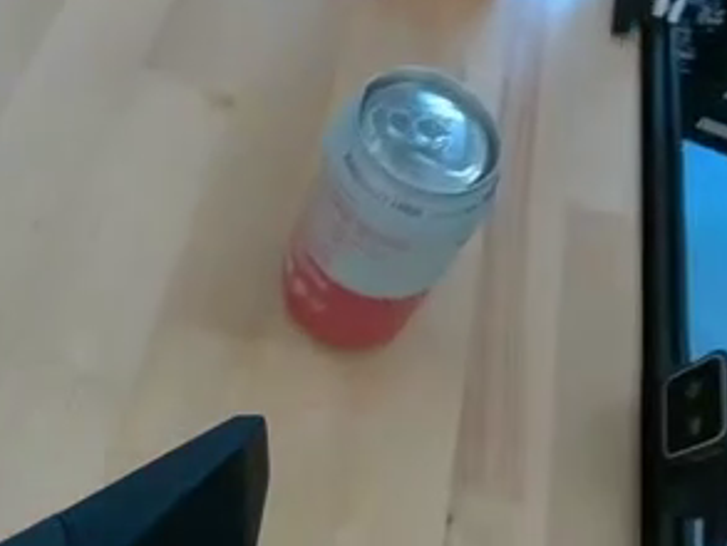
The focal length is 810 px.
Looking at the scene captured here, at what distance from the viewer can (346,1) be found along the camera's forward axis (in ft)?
1.575

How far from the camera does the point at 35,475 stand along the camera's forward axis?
0.308 meters

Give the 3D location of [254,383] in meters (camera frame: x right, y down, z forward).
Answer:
(-0.046, 0.048, 0.348)

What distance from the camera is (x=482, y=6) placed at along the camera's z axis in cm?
51.3

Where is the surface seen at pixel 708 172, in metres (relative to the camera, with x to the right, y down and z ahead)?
(0.773, -0.225, 1.750)

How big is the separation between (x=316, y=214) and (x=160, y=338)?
94 mm

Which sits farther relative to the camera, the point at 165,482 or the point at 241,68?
the point at 241,68

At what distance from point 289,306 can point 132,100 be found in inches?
5.23

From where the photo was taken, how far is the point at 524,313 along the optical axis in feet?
1.327

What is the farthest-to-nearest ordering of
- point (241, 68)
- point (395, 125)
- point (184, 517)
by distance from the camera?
point (241, 68)
point (395, 125)
point (184, 517)

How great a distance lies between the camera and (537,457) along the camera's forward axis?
366mm

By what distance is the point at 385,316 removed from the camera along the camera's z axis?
335mm

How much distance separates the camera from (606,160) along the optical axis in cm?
47.6

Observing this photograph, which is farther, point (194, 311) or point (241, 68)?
point (241, 68)

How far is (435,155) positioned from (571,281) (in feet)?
0.576

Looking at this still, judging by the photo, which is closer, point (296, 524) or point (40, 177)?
point (296, 524)

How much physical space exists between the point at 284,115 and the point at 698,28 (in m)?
0.429

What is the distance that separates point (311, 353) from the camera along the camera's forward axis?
361 millimetres

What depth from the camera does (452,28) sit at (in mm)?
495

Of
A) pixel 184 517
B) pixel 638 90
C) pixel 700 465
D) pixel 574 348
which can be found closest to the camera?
pixel 184 517

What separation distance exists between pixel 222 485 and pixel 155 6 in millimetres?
397

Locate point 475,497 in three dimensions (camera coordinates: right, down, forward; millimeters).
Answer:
(50, 99, 348)
